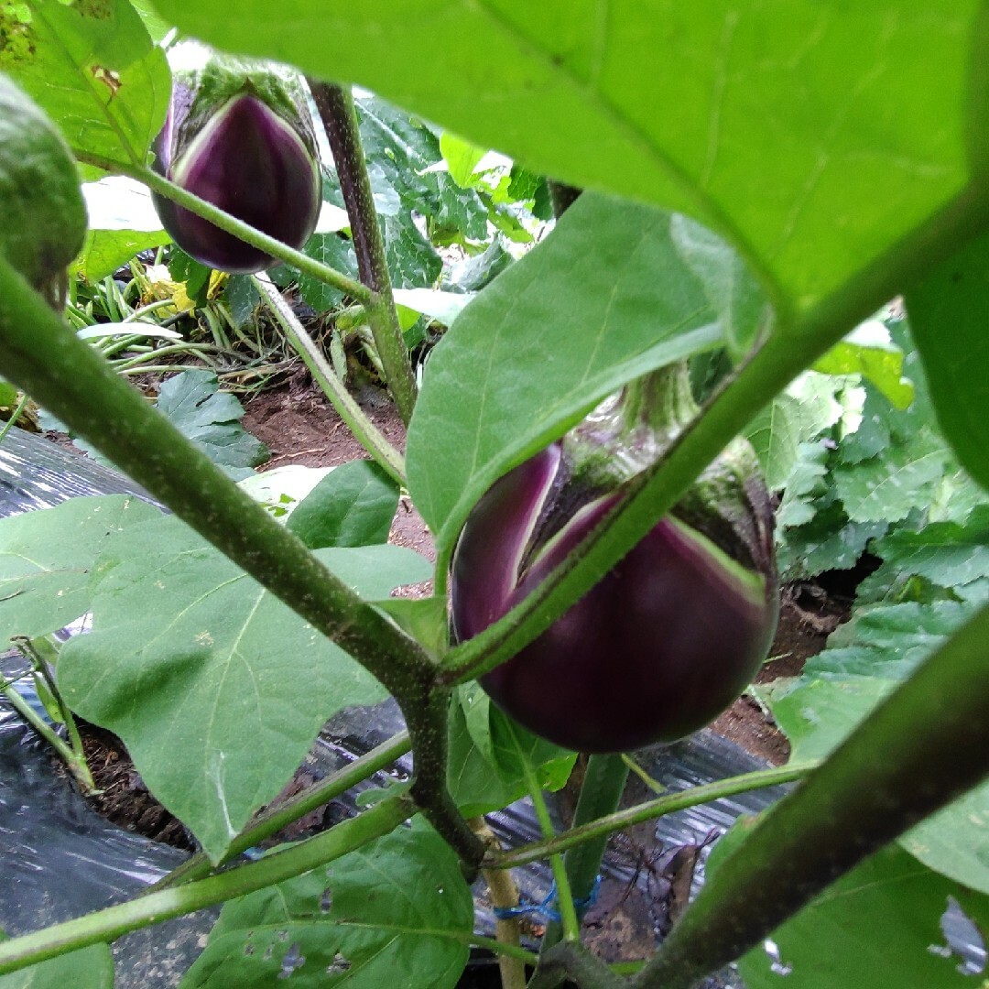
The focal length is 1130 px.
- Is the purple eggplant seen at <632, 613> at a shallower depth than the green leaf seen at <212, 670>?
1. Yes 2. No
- 1
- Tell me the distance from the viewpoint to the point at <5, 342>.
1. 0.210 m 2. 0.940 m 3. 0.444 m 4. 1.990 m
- 1
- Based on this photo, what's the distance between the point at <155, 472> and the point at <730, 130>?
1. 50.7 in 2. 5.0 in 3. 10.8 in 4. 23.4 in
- 2
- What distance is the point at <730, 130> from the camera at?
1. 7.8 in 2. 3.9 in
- 1
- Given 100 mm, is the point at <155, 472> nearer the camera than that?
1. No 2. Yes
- 1
